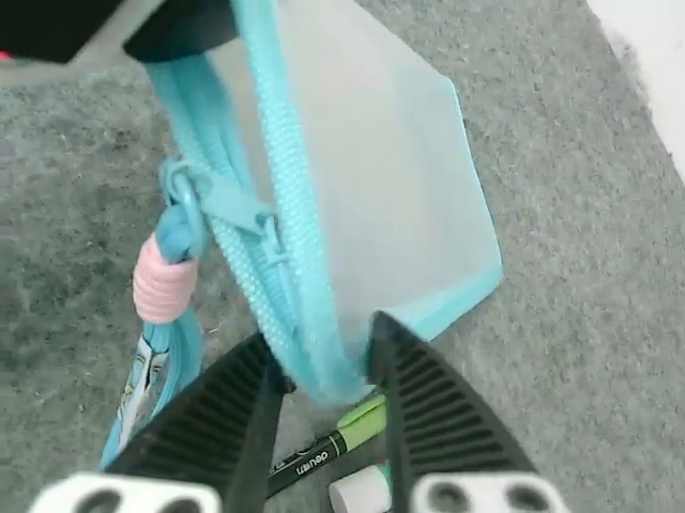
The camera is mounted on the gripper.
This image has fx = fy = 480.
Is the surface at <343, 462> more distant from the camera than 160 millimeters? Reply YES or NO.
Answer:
YES.
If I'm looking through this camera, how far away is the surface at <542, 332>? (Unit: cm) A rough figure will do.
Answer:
About 29 centimeters.
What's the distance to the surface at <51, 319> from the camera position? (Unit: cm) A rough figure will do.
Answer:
Roughly 19 centimeters from the viewpoint.
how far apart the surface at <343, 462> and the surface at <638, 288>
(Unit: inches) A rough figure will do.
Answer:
Roughly 9 inches.
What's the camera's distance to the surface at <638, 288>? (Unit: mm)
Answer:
Roughly 326 millimeters.
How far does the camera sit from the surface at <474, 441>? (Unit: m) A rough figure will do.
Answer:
Around 0.09 meters.
